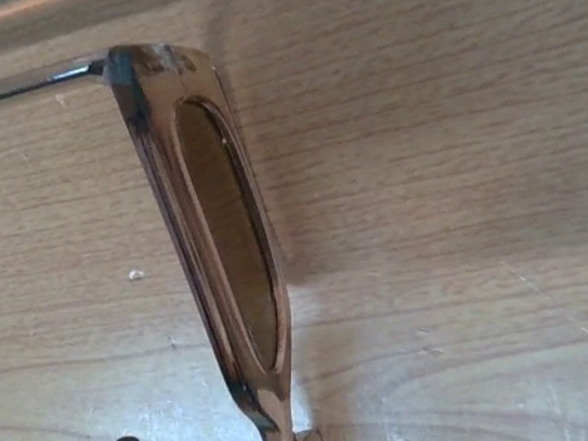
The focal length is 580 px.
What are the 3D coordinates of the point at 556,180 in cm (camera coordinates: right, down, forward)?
(5.0, -0.8, 11.5)

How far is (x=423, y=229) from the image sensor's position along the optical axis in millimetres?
121

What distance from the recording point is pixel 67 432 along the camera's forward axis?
15.3 cm

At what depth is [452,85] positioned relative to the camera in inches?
4.47

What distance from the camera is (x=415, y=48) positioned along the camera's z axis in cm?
11.3

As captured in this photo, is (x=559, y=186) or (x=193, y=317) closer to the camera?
(x=559, y=186)

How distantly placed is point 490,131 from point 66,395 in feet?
0.402

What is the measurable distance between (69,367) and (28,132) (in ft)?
0.199

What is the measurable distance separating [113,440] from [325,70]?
0.360 feet

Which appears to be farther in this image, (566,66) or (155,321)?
(155,321)

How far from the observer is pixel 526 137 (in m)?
0.114

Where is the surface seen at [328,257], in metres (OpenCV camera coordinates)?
(0.007, 0.008, 0.127)

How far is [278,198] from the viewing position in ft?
0.410

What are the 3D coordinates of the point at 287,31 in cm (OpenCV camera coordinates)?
(-0.1, -3.7, 11.6)

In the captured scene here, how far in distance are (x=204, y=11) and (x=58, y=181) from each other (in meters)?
0.052

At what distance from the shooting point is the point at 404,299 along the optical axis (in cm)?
12.6

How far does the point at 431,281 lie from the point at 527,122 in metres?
0.036

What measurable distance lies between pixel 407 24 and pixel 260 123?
3.4 centimetres

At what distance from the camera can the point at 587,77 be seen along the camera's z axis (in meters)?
0.109

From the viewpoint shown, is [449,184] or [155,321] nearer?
[449,184]

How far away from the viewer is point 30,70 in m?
0.128
